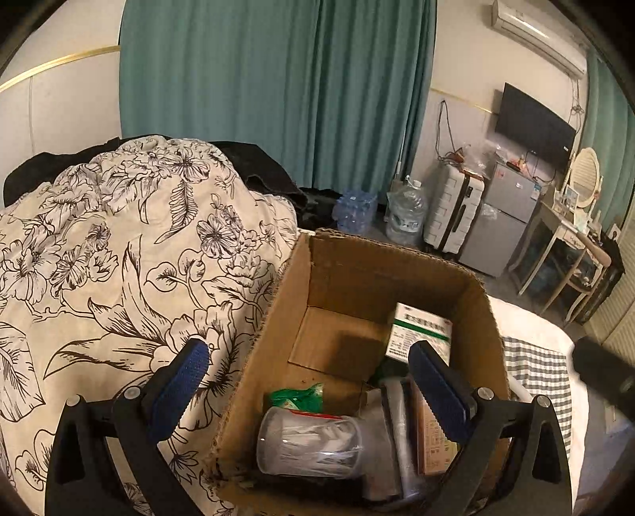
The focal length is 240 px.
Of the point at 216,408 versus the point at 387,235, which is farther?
the point at 387,235

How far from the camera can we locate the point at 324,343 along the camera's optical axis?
1.088 ft

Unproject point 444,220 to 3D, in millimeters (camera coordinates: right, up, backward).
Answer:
(894, 336, -1402)

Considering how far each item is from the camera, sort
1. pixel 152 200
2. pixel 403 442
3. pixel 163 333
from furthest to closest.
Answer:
pixel 152 200, pixel 163 333, pixel 403 442

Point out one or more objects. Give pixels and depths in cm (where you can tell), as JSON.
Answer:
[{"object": "crumpled green packet", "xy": [298, 397], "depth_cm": 21.8}, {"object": "grey-and-white checked cloth", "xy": [544, 369]}, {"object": "tan printed carton", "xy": [430, 436], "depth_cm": 14.1}, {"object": "open brown cardboard box", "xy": [274, 357]}]

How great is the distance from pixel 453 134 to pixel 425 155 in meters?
0.295

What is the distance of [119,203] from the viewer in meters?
0.232

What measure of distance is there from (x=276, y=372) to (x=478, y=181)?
155.9cm

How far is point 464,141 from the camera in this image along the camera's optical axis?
4.362 feet

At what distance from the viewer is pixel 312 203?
1.899m

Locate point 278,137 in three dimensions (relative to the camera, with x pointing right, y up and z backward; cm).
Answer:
(-21.4, 97.2, -156.5)

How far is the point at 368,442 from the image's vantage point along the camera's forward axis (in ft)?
0.505

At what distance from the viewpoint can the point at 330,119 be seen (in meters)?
1.719

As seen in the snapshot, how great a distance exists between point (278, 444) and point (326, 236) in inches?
8.62

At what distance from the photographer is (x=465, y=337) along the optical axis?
0.239m

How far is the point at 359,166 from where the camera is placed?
6.170ft

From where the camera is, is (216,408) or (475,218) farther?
(475,218)

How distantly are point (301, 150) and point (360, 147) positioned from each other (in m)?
0.489
